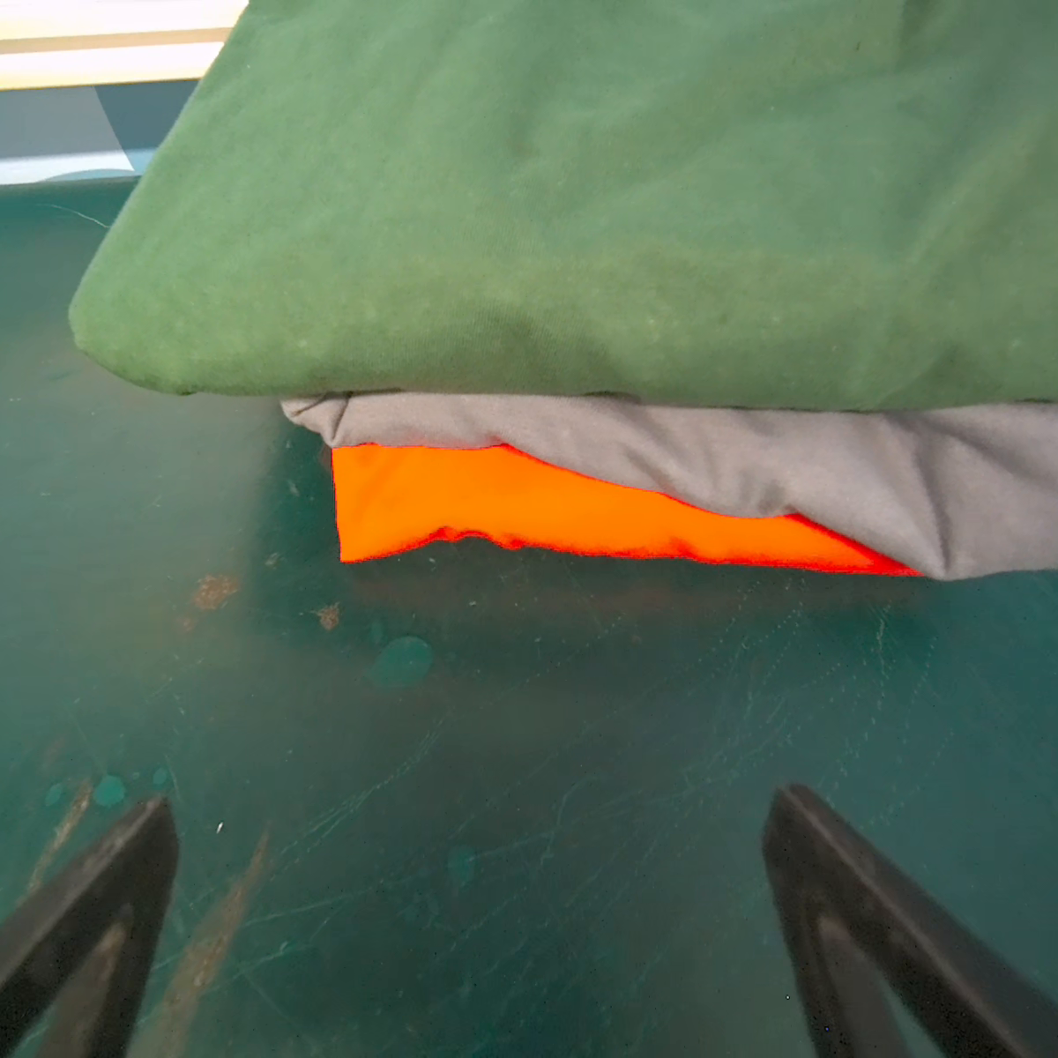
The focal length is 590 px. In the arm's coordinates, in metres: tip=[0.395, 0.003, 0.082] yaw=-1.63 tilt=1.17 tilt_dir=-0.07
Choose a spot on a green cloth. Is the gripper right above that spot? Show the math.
Green cloth: pixel (753, 204)
Going straight down, the gripper lands at: (440, 906)
Gap right in the image ≈ 0.077 m
Gap up in the image ≈ 0.121 m
Image right, in the arm's axes = (cos(yaw), sin(yaw)) = (cos(-1.63), sin(-1.63)) = (-0.059, -0.998)
Image up, in the arm's axes = (-sin(yaw), cos(yaw)) = (0.998, -0.059)
Move = gap right × image right + gap up × image up = 0.077 × (-0.059, -0.998) + 0.121 × (0.998, -0.059) = (0.116, -0.084) m
Goal = tip + move = (0.395, 0.003) + (0.116, -0.084) = (0.511, -0.081) m
Length of the move = √(0.116² + (-0.084)²) = 0.143 m
Lined up (within 0.02 m)? 0.143 ≥ 0.02, so no
